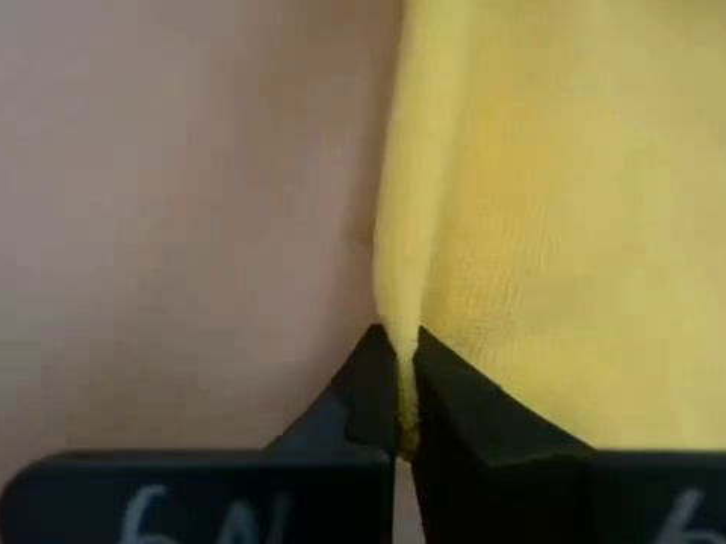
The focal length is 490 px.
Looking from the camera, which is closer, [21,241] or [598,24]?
[21,241]

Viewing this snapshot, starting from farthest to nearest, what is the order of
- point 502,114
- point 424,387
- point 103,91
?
point 502,114 → point 103,91 → point 424,387

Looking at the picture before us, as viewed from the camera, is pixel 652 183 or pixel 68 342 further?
pixel 652 183

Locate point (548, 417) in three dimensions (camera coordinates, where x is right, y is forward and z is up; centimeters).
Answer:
(4.6, 12.2, -3.6)

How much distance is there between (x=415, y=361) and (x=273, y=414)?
0.032 meters

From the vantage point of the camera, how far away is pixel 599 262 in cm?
13.3

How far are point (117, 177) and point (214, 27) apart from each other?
0.149 feet

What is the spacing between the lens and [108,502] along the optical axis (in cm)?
3.5

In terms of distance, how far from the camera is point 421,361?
0.087 m

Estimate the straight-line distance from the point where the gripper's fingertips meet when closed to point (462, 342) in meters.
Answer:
0.017

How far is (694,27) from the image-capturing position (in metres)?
0.160

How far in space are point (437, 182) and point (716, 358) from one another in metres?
0.098

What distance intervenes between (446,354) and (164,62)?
0.089 meters

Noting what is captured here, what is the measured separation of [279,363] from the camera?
0.102m

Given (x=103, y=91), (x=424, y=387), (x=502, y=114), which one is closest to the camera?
(x=424, y=387)

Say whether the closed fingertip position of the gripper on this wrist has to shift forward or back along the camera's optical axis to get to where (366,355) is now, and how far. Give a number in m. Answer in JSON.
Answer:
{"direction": "back", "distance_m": 0.022}

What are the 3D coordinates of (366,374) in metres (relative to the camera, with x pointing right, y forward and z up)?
(0.001, 0.080, -0.017)

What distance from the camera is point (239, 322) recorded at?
0.101 metres

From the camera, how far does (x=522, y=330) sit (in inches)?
4.80

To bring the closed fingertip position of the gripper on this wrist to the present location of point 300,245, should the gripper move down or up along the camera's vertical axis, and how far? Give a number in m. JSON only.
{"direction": "up", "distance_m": 0.024}

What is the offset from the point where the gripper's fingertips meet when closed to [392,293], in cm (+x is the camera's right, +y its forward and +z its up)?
(-0.2, 0.5, 1.3)

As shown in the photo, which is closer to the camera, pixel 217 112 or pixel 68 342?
pixel 68 342

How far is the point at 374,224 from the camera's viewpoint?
0.119 meters

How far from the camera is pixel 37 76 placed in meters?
0.098

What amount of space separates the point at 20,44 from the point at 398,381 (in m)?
0.102

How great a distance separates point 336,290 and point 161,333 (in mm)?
38

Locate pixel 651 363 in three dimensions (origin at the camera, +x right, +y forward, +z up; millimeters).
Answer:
(79, 134, -25)
